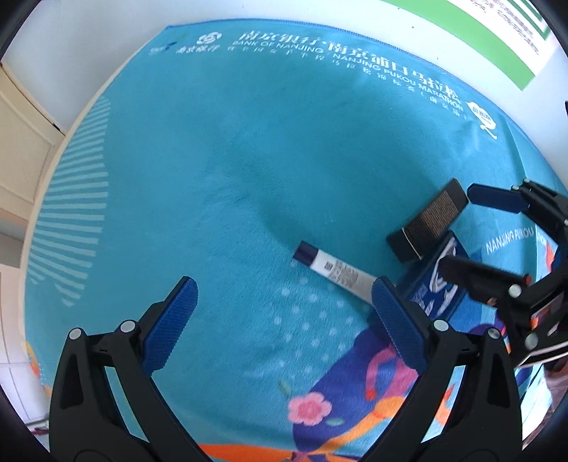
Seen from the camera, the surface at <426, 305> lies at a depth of 11.4 centimetres.
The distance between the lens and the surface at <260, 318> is 13.5 centimetres.
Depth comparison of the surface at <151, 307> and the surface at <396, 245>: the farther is the surface at <396, 245>.
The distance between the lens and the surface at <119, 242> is 14.7 centimetres.
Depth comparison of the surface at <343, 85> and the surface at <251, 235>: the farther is the surface at <343, 85>.
